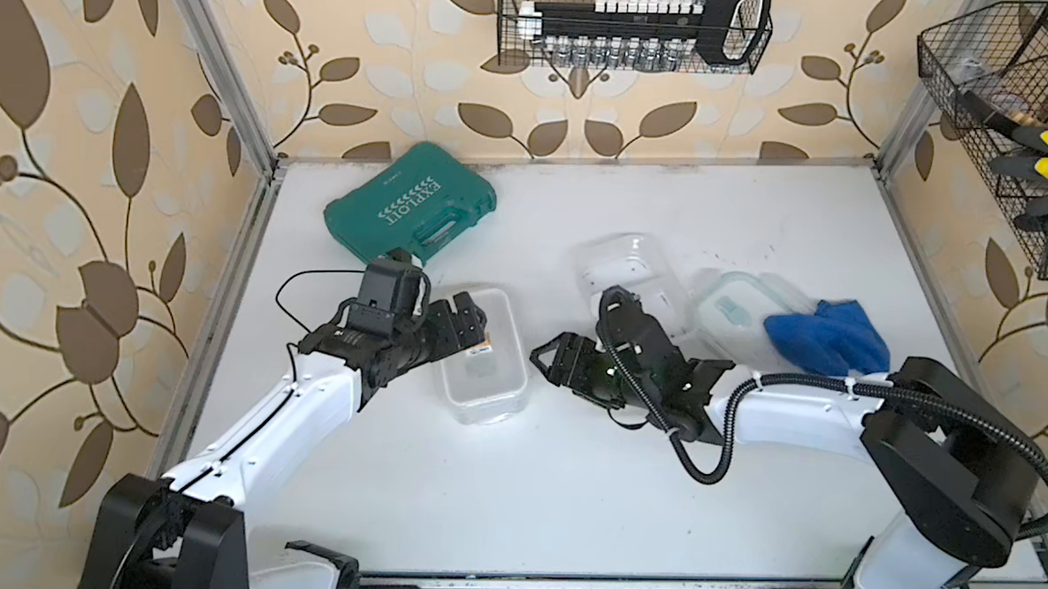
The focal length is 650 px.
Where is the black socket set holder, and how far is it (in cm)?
(623, 26), 86.4 cm
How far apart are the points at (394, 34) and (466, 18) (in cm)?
12.1
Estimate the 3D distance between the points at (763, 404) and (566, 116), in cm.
71.8
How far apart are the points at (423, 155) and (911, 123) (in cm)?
88.8
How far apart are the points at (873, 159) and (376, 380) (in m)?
1.066
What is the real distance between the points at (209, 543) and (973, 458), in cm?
53.2
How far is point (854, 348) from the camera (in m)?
0.944
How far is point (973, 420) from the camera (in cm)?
44.2
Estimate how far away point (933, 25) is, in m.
0.857
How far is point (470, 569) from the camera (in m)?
0.790
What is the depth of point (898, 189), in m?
1.250
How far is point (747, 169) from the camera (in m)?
1.237
